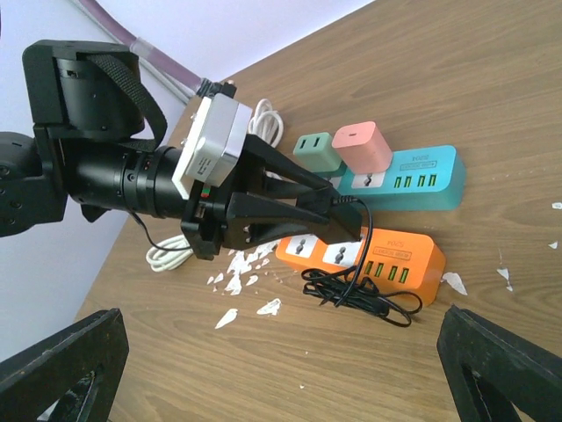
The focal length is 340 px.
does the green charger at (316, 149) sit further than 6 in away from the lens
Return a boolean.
True

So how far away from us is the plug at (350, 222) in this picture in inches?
In this image, the depth of the plug at (350, 222) is roughly 10.9 in.

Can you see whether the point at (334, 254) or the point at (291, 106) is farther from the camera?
Looking at the point at (334, 254) and the point at (291, 106), the one further back is the point at (291, 106).

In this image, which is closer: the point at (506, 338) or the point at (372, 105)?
Of the two, the point at (506, 338) and the point at (372, 105), the one nearest the camera is the point at (506, 338).

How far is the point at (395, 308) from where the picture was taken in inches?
From where the picture was taken, the point at (395, 308) is about 10.2 in away.

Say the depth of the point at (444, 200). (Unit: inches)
The depth of the point at (444, 200) is 11.4 in.

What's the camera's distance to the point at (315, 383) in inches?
The distance from the camera to the point at (315, 383) is 11.6 in.

